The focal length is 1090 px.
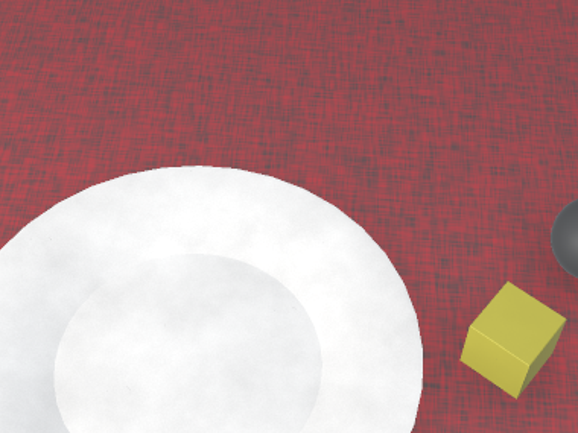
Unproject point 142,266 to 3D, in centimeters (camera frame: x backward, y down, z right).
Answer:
(-63.2, 2.9, -8.4)

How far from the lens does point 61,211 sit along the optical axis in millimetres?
636

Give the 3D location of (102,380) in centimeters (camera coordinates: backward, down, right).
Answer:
(-58.8, 8.8, -9.9)

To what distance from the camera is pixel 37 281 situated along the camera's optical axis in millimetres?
615

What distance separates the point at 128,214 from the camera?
2.106 feet

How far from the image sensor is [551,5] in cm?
77.5

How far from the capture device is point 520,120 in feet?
2.325

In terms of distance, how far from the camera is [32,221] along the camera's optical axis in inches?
24.82

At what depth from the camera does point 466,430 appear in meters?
0.578

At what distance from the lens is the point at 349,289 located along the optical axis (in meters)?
0.615

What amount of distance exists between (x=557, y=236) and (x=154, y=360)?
235mm

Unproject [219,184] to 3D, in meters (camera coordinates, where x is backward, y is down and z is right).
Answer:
(-0.652, -0.019, -0.041)

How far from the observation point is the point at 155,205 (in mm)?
646
